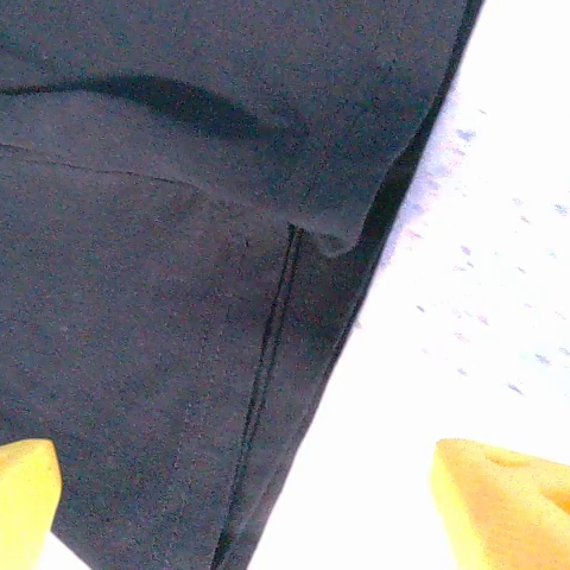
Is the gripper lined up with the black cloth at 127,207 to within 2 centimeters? no
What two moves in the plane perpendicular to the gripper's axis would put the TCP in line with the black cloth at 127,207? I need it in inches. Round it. left: 2, up: 1
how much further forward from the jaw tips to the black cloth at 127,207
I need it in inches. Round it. 4
